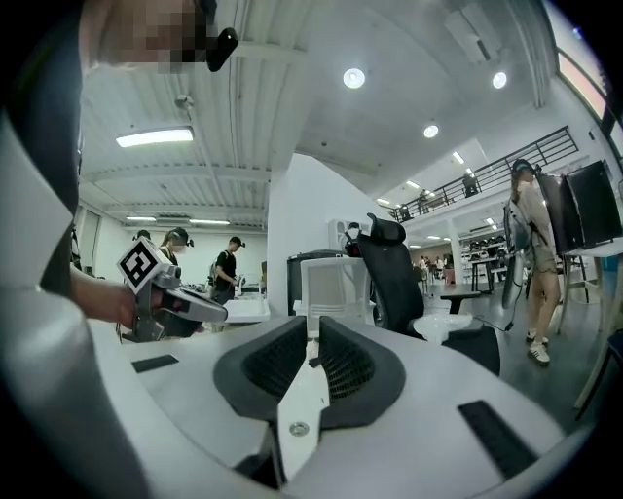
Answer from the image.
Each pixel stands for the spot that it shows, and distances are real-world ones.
> I'm wondering how far the spot at <280, 230> is from the spot at <393, 301>.
The straight-line distance between the spot at <393, 301> and the spot at <280, 230> is 1.67 meters.
> I'm wondering how far the spot at <346, 121> is from the spot at <312, 221>.
The straight-line distance between the spot at <312, 221> and the spot at <346, 121> is 3.53 meters.
> I'm wondering how far the spot at <388, 170> is from the spot at <374, 275>.
The straight-line distance between the spot at <374, 275> and the spot at <388, 170> is 6.86 meters.
> Check: the spot at <374, 275> nearer than 0.4 meters to camera? Reply YES or NO.
NO.
